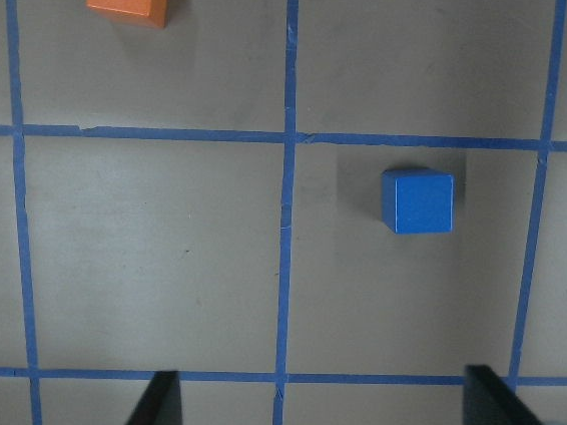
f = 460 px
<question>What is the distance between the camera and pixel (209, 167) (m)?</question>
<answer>0.430 meters</answer>
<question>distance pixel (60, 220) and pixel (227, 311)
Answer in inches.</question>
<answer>7.1 inches</answer>
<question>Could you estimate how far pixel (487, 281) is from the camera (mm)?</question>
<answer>455 millimeters</answer>
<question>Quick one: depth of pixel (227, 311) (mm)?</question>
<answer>456 millimeters</answer>
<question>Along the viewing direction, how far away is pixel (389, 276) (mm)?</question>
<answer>452 millimeters</answer>
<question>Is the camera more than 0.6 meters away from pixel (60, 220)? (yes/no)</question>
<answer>no</answer>
